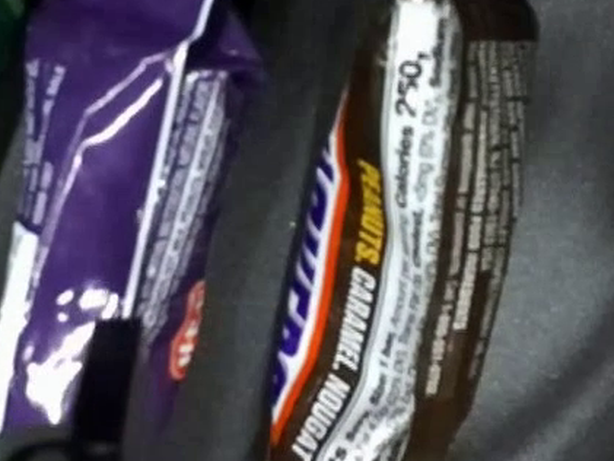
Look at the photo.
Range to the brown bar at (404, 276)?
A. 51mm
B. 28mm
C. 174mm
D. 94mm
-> C
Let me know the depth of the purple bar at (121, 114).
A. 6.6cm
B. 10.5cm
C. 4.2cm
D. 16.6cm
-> D
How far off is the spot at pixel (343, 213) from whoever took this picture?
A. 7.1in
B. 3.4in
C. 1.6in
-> A
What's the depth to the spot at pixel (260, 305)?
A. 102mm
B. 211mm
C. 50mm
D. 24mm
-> B
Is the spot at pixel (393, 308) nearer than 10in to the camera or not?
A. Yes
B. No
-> A
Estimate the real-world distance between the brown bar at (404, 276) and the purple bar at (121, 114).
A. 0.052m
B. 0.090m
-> A
